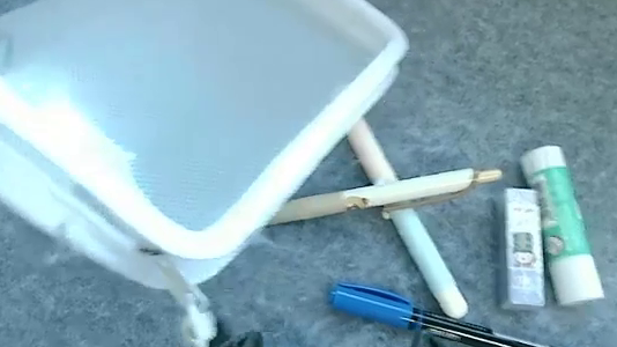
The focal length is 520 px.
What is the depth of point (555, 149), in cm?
26.9
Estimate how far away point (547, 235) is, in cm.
26.1
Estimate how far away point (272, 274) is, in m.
0.27
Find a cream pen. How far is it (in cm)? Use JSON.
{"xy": [385, 194], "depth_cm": 26.0}
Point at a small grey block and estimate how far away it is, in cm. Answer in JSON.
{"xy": [521, 249], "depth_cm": 25.5}
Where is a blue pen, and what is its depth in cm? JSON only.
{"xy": [466, 332], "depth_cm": 24.9}
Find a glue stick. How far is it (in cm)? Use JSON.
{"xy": [557, 222], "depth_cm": 25.8}
